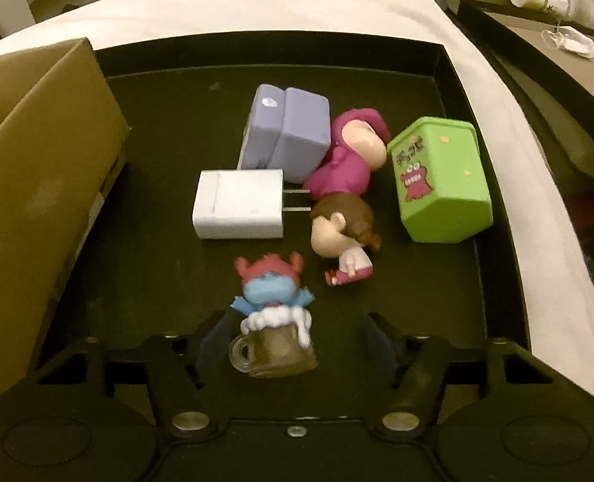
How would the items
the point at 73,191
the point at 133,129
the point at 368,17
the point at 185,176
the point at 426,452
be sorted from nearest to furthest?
1. the point at 426,452
2. the point at 73,191
3. the point at 185,176
4. the point at 133,129
5. the point at 368,17

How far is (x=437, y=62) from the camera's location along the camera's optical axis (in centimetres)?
26.4

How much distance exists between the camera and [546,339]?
143 mm

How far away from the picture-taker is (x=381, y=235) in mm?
182

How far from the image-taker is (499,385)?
0.061 meters

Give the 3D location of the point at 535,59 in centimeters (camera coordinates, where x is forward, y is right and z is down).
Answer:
(29.0, 26.7, -20.0)

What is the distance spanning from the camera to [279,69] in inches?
11.17

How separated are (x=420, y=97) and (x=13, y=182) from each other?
11.15 inches

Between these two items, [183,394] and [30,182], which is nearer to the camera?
[183,394]

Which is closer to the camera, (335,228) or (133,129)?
(335,228)

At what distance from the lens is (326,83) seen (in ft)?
0.892

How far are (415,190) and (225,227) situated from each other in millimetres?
93

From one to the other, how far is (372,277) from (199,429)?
130 millimetres

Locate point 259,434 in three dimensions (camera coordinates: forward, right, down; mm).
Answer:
(54, -6, 33)

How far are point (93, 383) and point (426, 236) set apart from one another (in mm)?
159

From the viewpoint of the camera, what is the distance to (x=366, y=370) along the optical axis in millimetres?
148

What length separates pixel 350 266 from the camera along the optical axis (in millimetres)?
156

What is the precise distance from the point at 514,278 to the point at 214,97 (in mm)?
250

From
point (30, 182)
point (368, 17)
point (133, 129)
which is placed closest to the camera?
point (30, 182)

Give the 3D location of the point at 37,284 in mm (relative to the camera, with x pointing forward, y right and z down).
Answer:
(134, -123, 22)

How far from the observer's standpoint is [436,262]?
17.3cm

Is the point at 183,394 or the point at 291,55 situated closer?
the point at 183,394

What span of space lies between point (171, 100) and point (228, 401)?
241 mm
